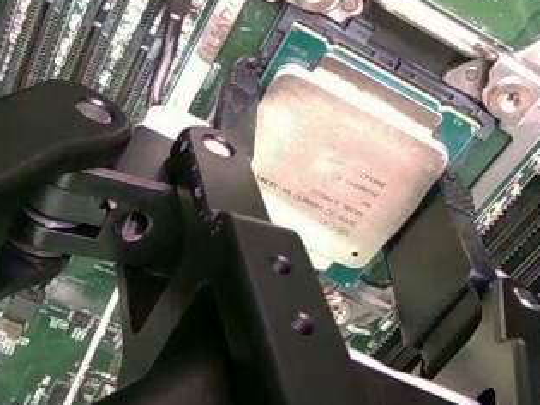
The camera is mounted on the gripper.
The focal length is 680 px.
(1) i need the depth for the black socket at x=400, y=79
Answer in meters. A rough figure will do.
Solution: Roughly 0.14 meters from the viewpoint.
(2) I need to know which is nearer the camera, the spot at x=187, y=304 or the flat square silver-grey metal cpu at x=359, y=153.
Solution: The spot at x=187, y=304 is nearer the lens.
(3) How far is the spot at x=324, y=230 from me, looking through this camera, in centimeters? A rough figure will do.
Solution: The depth is 16 centimeters.
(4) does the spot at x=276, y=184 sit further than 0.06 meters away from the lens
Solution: Yep
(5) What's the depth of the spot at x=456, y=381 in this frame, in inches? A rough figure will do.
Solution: Looks like 4 inches.
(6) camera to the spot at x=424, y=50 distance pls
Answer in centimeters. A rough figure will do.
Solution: The camera is 14 centimeters from the spot at x=424, y=50.
